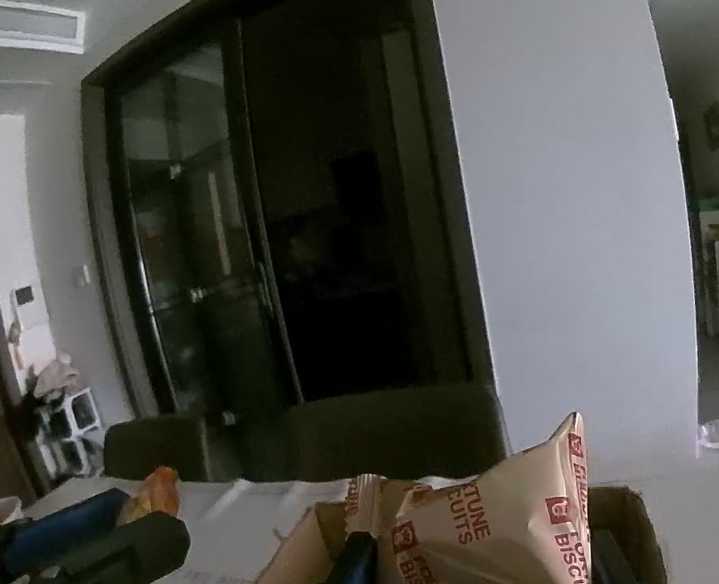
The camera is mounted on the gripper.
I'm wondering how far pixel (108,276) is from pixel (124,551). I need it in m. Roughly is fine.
approx. 2.1 m
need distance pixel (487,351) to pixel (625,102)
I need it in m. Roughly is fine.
approx. 0.8 m
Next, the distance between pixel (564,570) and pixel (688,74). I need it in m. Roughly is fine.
approx. 4.3 m
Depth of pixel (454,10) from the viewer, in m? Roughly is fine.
approx. 1.2 m
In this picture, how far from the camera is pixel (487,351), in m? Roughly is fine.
approx. 1.3 m
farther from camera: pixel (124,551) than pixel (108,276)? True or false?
false
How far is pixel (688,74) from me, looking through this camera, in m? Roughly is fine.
approx. 3.0 m
